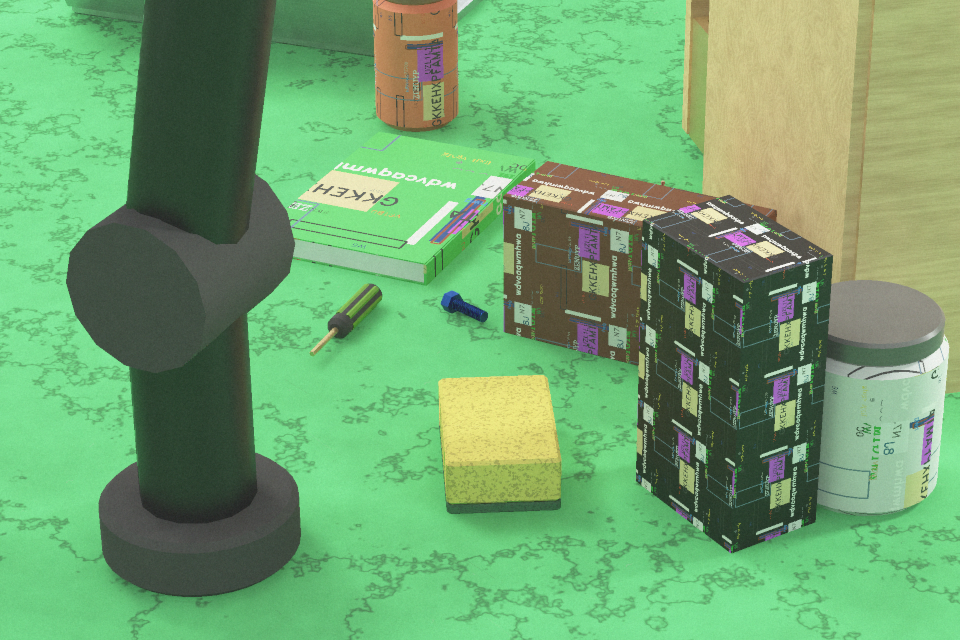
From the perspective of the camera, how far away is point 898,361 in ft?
4.53

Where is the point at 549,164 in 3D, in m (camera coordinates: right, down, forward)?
(0.046, -0.102, 1.625)

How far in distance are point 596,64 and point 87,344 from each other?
1.957 feet

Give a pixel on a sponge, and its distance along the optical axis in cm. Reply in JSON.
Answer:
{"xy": [499, 444], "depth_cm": 143.6}

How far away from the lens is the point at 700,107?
1.84 metres

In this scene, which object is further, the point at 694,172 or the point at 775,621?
the point at 694,172

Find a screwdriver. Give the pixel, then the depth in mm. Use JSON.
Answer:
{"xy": [351, 314], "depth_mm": 1624}

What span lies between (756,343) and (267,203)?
274 mm

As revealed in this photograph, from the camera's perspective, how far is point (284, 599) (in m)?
1.36

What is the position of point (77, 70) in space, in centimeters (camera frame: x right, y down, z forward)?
(-33.1, -20.5, 204.2)

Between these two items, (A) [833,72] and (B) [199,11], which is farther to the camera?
(A) [833,72]

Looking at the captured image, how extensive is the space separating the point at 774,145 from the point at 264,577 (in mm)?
459

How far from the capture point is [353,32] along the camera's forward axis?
2.05 metres

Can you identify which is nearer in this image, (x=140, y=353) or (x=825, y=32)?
(x=140, y=353)

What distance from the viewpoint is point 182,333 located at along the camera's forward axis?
4.209ft

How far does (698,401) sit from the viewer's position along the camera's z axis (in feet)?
4.54

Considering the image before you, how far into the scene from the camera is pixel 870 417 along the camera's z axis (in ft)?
4.57

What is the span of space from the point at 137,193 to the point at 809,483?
0.42 m

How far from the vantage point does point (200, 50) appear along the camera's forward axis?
1.22m
